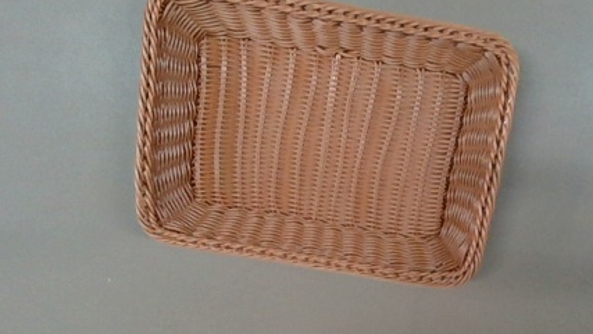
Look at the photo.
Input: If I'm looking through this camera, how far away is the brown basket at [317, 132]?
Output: Roughly 56 centimetres
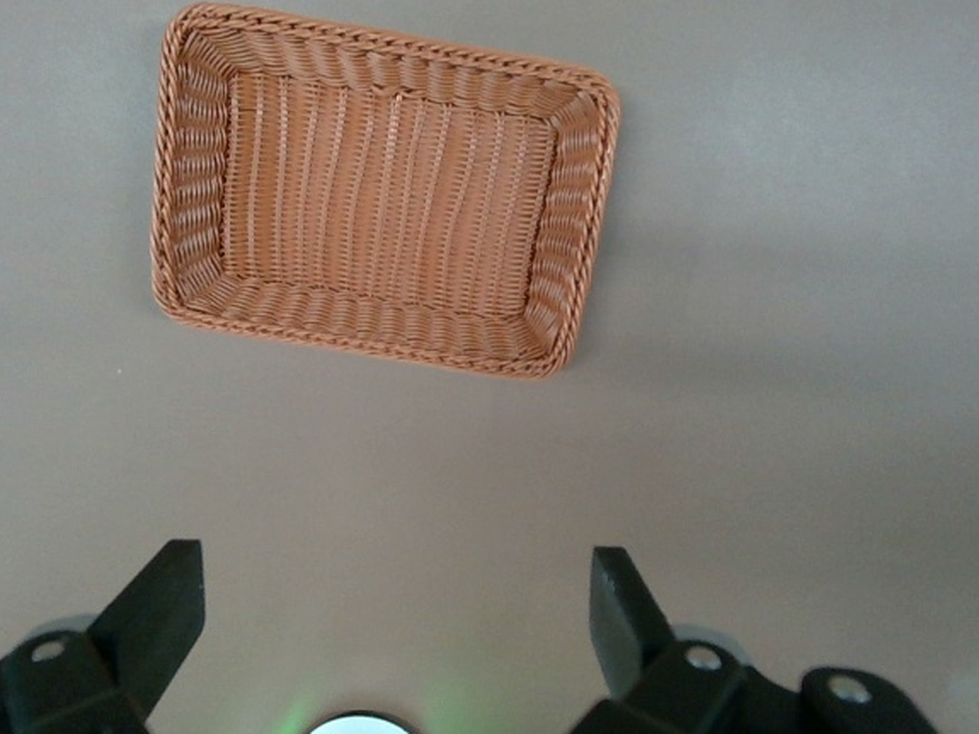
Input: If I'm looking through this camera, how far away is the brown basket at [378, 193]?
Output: Roughly 56 centimetres
